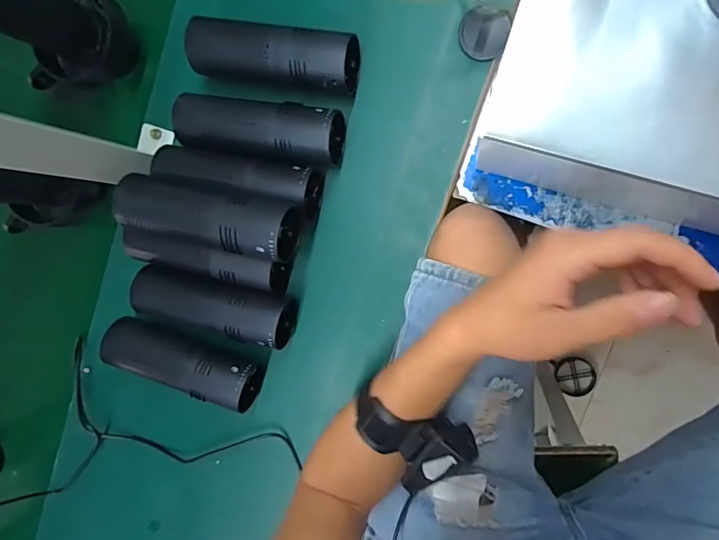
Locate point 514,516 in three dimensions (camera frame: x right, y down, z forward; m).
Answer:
(0.141, 0.223, 0.398)

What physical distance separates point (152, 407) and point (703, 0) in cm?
63.8

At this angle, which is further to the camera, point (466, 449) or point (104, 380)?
point (104, 380)

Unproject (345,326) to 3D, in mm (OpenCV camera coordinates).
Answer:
(-15, 63, 514)

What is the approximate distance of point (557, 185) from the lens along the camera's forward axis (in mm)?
445

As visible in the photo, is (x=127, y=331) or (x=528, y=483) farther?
(x=127, y=331)

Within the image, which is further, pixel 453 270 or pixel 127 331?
pixel 127 331

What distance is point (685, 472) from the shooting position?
0.395 metres

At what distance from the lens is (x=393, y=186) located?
1.583 feet

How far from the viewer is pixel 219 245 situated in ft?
1.357

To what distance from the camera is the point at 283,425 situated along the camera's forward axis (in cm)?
51.7

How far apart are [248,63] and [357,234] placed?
197 mm

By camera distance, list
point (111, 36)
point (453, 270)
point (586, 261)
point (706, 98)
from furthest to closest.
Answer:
point (111, 36) > point (453, 270) > point (706, 98) > point (586, 261)

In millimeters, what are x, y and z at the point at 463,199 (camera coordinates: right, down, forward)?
(110, -74, 466)

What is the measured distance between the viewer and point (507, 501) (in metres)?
0.401

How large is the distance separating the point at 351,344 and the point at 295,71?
0.942 ft

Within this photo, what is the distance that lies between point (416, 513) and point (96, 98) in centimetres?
58.7

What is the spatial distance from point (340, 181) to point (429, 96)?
12.6 centimetres

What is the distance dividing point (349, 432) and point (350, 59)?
1.124 feet

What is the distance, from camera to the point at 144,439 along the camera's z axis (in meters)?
0.551

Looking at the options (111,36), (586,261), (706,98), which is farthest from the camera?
(111,36)

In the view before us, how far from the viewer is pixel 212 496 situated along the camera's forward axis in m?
0.556

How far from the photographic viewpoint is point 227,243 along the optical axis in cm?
41.2
